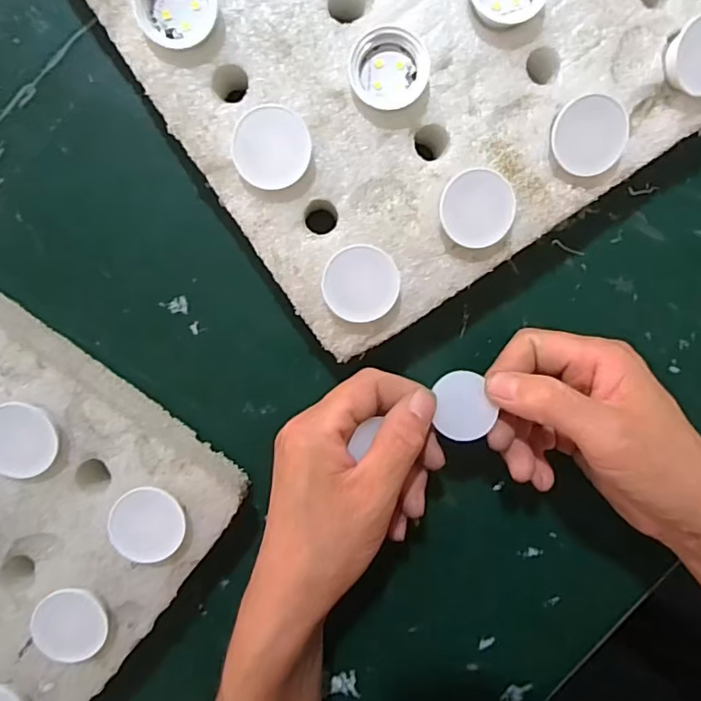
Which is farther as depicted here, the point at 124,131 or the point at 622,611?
the point at 622,611

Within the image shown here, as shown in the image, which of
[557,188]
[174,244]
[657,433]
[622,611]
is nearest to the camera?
[657,433]

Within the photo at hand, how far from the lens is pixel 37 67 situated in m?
0.268

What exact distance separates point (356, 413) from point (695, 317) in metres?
0.206

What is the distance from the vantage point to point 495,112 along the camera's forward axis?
0.809 ft

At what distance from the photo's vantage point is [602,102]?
0.779 ft

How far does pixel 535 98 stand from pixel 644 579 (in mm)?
279

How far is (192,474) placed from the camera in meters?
0.259

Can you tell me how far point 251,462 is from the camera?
292 millimetres

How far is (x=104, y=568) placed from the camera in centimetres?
26.0

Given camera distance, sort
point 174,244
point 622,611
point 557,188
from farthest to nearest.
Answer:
point 622,611 > point 174,244 > point 557,188

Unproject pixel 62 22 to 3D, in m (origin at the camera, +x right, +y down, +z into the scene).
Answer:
(-0.141, -0.160, 0.263)

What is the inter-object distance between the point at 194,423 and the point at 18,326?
96 millimetres

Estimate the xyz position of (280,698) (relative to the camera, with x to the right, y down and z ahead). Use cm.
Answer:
(-3.2, 16.1, 25.0)

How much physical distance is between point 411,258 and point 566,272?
99mm

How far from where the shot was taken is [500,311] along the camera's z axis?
29.4cm

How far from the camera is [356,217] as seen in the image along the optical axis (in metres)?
0.249

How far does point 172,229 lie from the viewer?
0.281 m

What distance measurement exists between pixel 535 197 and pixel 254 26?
0.485 ft

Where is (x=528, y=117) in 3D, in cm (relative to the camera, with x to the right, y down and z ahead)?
(8.2, -10.8, 24.8)

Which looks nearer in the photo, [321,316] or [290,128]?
[290,128]

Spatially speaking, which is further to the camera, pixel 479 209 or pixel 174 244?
pixel 174 244

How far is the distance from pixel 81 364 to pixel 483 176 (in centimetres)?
21.4
